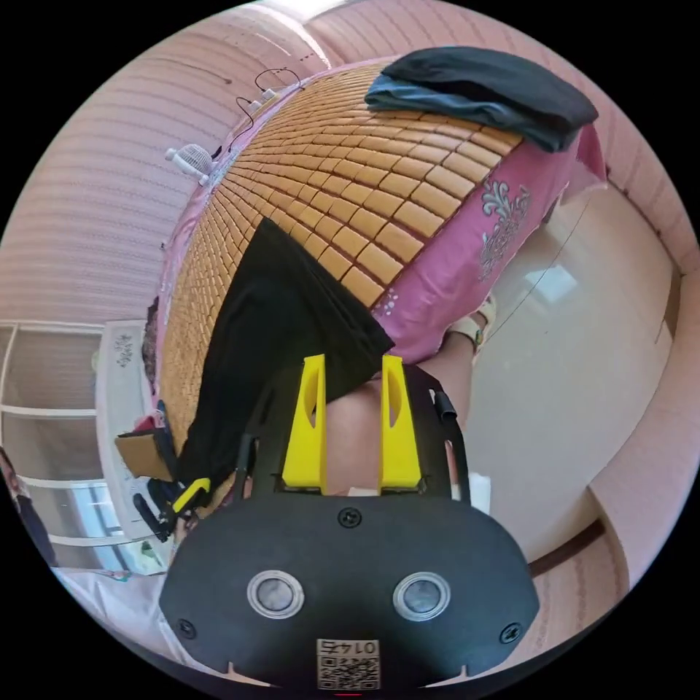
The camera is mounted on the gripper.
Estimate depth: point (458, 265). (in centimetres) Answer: Depth: 16.1 centimetres.
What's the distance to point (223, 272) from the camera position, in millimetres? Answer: About 331 millimetres from the camera.
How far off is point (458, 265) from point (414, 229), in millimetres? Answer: roughly 54 millimetres
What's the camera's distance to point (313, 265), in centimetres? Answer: Looks like 19.3 centimetres.
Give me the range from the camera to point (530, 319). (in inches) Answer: The depth is 18.6 inches.
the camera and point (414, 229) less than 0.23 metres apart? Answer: yes
